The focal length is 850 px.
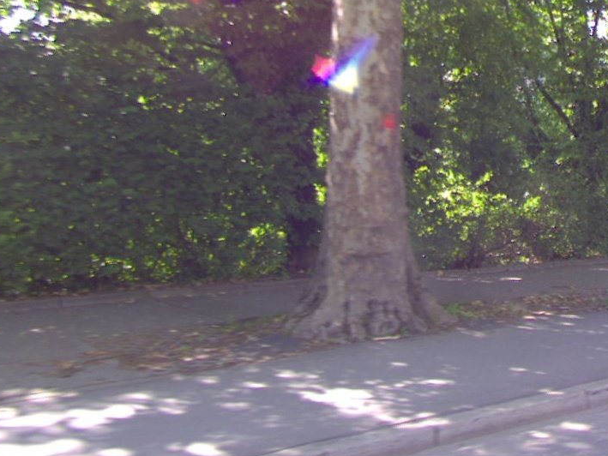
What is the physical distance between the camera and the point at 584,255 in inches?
611

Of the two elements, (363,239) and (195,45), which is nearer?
(363,239)

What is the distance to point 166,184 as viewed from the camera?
10.7 metres

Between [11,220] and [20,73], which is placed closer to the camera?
[20,73]

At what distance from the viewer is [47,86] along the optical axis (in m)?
9.56

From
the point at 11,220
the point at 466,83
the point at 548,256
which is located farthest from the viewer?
the point at 548,256

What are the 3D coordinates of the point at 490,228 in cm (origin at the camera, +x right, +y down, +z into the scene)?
(367, 1, 1636)

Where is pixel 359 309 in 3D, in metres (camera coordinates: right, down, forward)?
(0.52, 0.70, 7.67)

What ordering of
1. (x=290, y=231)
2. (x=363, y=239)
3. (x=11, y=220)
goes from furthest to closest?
1. (x=290, y=231)
2. (x=11, y=220)
3. (x=363, y=239)

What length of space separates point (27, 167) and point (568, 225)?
31.5 feet

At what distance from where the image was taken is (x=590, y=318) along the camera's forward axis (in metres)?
8.65

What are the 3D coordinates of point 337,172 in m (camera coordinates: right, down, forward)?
(0.33, -0.50, 7.91)

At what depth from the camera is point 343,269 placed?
25.7 ft

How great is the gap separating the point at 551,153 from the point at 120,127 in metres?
9.26

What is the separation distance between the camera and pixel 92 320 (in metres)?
8.93

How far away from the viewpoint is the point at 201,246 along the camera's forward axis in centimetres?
1133

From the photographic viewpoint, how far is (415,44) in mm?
13540

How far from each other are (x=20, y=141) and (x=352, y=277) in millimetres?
4255

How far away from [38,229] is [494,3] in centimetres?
734

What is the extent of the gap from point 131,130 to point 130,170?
447 millimetres

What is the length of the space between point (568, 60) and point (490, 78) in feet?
11.3

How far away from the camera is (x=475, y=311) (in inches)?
359

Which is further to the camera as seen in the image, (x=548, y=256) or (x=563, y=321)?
(x=548, y=256)
